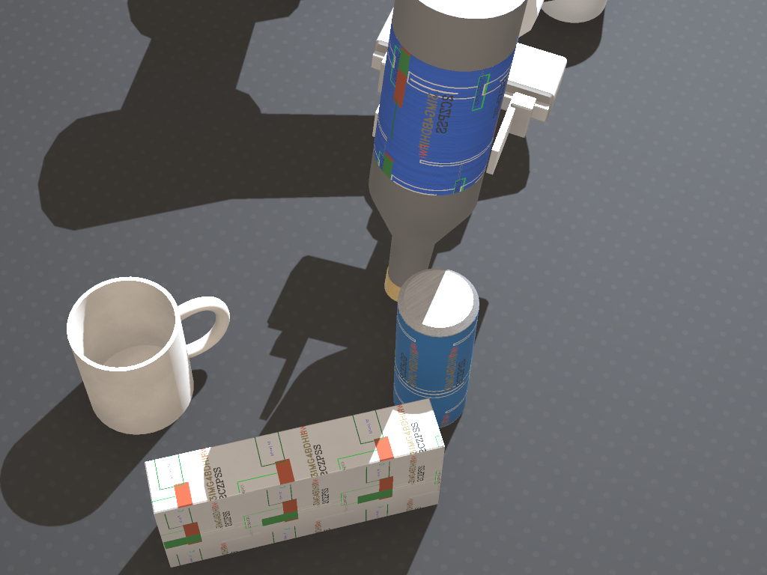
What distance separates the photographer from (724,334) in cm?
98.2

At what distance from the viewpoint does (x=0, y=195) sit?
1.05 metres

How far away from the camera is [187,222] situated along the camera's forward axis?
103.4 cm

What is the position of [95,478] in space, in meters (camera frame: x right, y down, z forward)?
(-0.202, 0.134, 0.908)

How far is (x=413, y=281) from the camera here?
2.765 ft

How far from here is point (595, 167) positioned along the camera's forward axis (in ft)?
3.52

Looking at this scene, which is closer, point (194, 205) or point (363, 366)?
point (363, 366)

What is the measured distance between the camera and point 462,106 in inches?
30.36

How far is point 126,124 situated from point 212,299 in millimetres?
255

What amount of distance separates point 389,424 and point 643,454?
0.20m

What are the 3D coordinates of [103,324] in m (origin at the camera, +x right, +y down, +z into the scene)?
(-0.200, 0.026, 0.924)

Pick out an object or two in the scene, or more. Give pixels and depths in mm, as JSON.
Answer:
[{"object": "box", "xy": [296, 481], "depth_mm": 814}, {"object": "can", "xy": [435, 341], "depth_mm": 830}]

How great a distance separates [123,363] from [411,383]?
8.78 inches

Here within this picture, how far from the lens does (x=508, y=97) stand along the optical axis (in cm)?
88.8

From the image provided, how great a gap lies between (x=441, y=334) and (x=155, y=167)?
1.160 ft

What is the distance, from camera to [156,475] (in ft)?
2.67

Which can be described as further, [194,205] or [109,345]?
[194,205]
